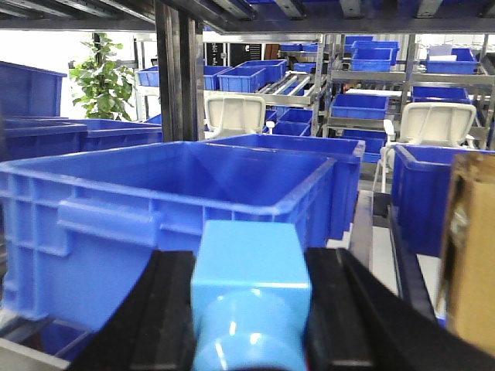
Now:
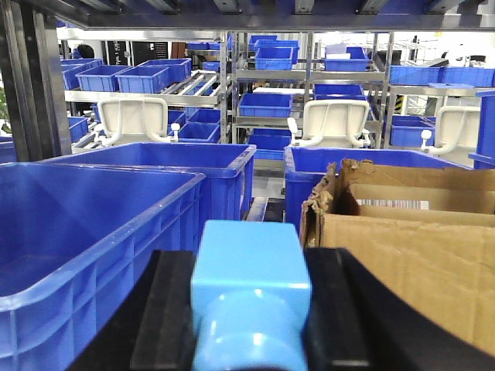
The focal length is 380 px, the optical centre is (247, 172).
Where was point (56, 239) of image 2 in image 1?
hidden
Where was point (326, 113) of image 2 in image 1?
[427, 116]
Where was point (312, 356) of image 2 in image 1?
on the gripper
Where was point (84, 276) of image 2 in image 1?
hidden
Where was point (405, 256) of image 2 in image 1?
out of view
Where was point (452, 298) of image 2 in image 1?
out of view
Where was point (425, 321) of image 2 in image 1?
on the gripper
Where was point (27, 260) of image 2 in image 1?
hidden
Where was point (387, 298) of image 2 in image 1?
on the gripper
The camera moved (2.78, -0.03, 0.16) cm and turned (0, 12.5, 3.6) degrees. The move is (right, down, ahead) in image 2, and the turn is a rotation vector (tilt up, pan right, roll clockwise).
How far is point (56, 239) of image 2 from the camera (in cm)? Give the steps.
In image 1: hidden, so can't triangulate
Estimated depth ≈ 64.3 cm
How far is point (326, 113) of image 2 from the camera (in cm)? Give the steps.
In image 1: (427, 116)
Lens distortion: small
Without the rotation = (427, 116) rotated by (0, -12.5, -3.6) degrees = (330, 112)
Disparity in x = 330 − 326 = 4 px, too small to triangulate
Estimated depth ≈ 225.6 cm
